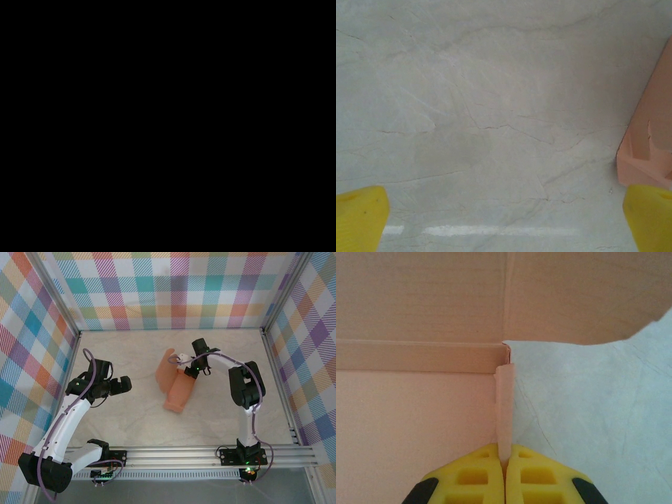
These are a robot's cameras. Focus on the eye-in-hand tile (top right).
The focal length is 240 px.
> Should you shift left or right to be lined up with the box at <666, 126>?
Right
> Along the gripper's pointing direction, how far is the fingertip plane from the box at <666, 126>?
About 5.9 in
